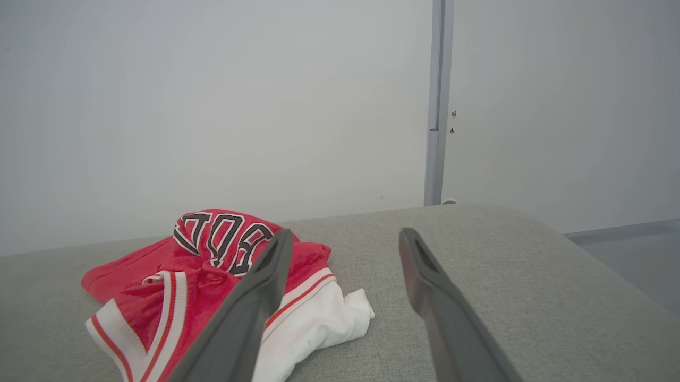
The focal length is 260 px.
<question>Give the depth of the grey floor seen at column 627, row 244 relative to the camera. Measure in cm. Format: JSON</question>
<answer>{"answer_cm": 80.3}</answer>
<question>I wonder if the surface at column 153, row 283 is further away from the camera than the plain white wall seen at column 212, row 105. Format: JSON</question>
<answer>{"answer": false}</answer>
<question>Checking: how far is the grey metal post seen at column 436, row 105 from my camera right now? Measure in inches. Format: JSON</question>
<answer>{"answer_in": 22.9}</answer>
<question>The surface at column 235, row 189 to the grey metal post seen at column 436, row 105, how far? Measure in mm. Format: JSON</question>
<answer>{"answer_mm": 483}</answer>
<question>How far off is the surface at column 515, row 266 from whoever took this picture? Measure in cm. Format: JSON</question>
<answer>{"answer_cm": 29.6}</answer>
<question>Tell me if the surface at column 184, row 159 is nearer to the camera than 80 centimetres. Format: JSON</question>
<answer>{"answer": true}</answer>
